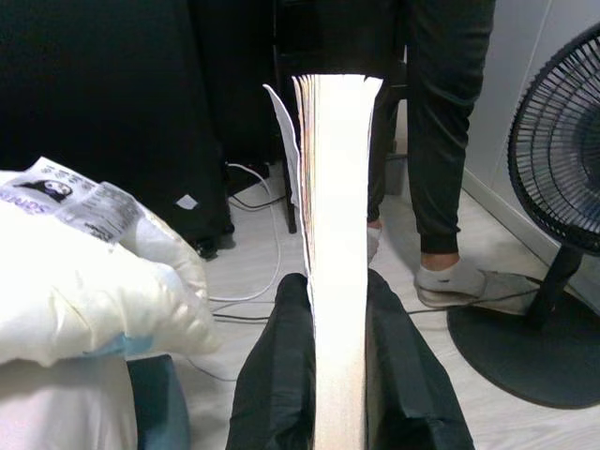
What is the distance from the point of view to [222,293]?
90.4 cm

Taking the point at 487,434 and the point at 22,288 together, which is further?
the point at 487,434

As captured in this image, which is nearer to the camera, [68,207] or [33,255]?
[33,255]

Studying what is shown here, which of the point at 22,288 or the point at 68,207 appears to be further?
the point at 68,207

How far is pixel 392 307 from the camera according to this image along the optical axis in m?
0.082

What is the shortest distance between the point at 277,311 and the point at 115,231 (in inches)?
11.31

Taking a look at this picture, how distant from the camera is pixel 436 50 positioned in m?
0.664

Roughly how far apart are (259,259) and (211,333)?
0.610 meters

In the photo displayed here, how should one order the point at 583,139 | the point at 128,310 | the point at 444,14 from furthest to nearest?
the point at 444,14, the point at 583,139, the point at 128,310

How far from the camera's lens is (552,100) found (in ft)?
1.682

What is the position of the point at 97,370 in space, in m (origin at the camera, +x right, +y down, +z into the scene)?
(-0.168, 0.120, 0.310)

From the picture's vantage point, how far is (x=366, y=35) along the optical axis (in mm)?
672

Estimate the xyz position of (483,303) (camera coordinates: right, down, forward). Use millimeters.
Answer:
(392, 174, 835)

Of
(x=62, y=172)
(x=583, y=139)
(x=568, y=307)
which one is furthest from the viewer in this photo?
(x=568, y=307)

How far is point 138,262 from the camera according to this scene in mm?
294

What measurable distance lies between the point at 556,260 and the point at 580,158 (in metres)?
0.251

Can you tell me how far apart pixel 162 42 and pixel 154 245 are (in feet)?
1.594

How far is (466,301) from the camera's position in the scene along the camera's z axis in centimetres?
84.4

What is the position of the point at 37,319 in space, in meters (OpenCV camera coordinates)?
(-0.165, 0.059, 0.236)

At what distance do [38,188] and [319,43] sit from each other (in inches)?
23.55

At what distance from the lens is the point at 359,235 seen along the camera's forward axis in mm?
88

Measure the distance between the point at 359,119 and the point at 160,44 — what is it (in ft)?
2.382

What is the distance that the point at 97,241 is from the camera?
28.0 centimetres
